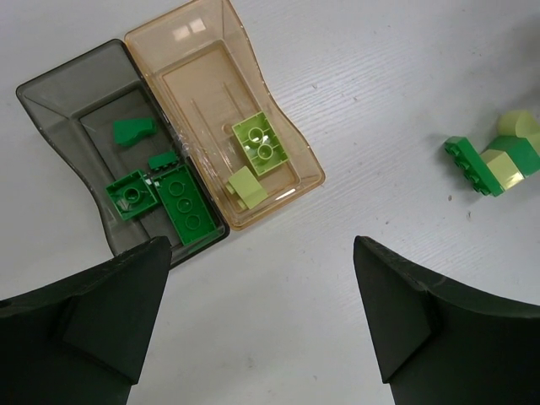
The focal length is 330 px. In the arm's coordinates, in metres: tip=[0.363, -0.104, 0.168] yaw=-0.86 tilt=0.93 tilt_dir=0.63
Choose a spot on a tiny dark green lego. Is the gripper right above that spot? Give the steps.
Tiny dark green lego: at (132, 194)
Going straight down, the gripper lands at: (248, 230)
Error right in the image ≈ -0.099 m
Error up in the image ≈ 0.032 m
Image right, in the arm's axes = (cos(yaw), sin(yaw)) = (cos(-0.86), sin(-0.86)) = (0.652, -0.758)
Image up, in the arm's axes = (-sin(yaw), cos(yaw)) = (0.758, 0.652)
Move = error right × image right + error up × image up = -0.099 × (0.652, -0.758) + 0.032 × (0.758, 0.652) = (-0.040, 0.096) m
Target = tip + move = (0.363, -0.104) + (-0.040, 0.096) = (0.323, -0.008) m
Distance to move = √((-0.040)² + 0.096²) = 0.104 m
Lined up (within 0.02 m)? 0.104 ≥ 0.02, so no
